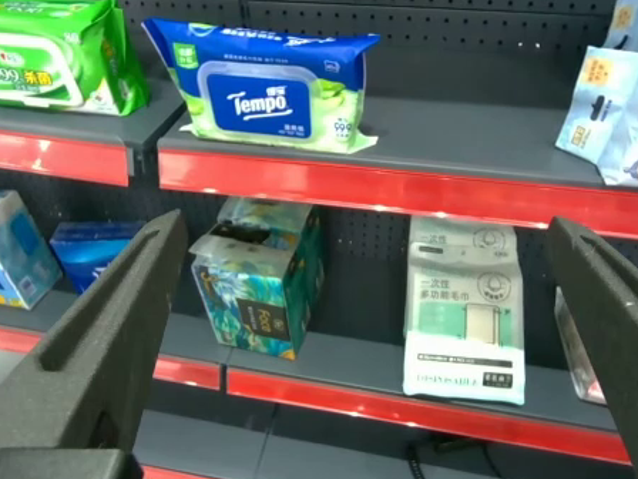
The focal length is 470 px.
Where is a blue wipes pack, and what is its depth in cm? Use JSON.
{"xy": [269, 84], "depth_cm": 40.5}
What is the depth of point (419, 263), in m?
0.730
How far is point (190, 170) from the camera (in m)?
0.459
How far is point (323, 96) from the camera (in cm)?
40.9
